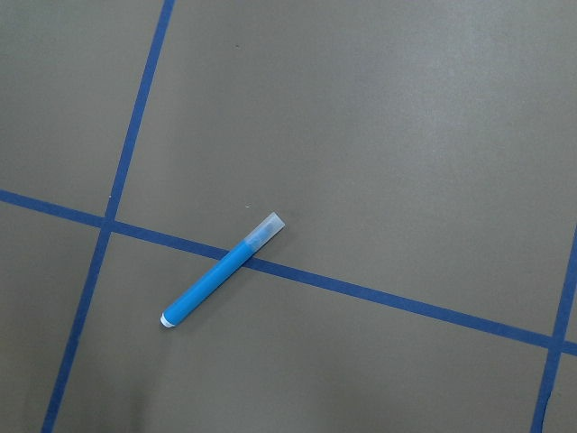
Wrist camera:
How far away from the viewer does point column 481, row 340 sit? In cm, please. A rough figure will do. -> Somewhere near 34cm.
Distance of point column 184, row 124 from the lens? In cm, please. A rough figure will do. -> Estimated at 38cm.
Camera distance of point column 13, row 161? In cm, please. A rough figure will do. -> That's 38cm.
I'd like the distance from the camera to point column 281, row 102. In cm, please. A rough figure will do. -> Looks like 37cm.
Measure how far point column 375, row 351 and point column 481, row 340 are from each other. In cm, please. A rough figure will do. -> Close to 9cm.
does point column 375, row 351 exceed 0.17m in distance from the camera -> Yes
